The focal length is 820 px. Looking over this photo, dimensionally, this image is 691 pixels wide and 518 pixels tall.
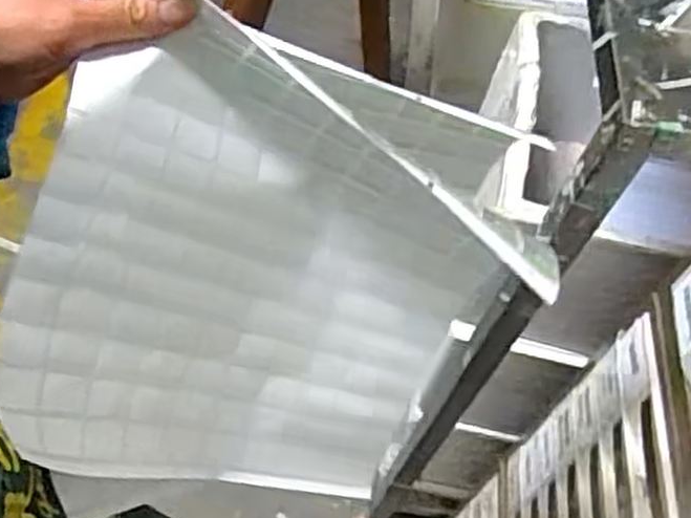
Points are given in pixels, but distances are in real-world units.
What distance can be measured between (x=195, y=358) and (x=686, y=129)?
14.64 inches

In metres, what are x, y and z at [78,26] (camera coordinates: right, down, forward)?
(-0.129, -0.112, 0.377)

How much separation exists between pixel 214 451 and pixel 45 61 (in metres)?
0.235

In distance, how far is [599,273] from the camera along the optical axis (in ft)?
2.808

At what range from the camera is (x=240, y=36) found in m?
0.394

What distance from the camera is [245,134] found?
1.462 feet

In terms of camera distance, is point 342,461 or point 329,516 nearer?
point 342,461

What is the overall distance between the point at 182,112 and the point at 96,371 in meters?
0.139

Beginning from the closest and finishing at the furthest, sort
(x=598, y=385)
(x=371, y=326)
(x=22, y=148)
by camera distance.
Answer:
(x=371, y=326)
(x=598, y=385)
(x=22, y=148)

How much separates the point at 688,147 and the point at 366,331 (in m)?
0.264

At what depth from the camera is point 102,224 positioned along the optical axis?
390 millimetres

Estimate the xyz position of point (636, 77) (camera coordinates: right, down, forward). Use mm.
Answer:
(205, -130, 603)

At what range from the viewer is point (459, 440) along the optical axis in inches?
47.64

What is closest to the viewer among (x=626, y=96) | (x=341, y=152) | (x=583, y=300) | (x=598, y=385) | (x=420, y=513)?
(x=341, y=152)

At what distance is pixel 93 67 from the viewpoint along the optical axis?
382 millimetres

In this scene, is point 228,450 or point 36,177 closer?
point 228,450

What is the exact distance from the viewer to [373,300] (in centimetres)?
51.4

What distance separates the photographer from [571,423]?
0.858 meters

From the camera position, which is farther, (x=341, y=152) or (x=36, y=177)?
(x=36, y=177)

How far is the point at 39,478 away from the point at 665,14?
0.565m

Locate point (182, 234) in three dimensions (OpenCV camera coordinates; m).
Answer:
(-0.086, -0.013, 0.422)

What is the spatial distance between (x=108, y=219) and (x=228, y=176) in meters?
0.073

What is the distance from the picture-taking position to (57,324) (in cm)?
38.5
